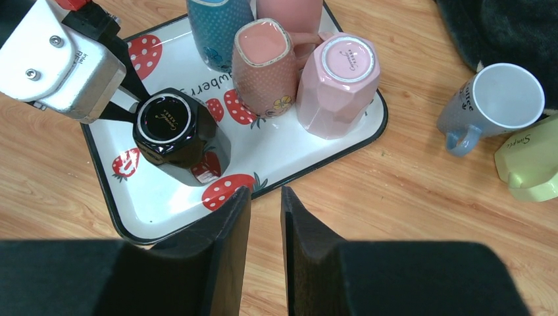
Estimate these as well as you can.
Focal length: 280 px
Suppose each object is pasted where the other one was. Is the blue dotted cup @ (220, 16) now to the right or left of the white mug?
Right
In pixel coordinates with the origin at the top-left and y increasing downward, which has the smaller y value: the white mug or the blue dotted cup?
The blue dotted cup
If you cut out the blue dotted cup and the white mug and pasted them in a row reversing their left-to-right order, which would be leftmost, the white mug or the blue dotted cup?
The white mug
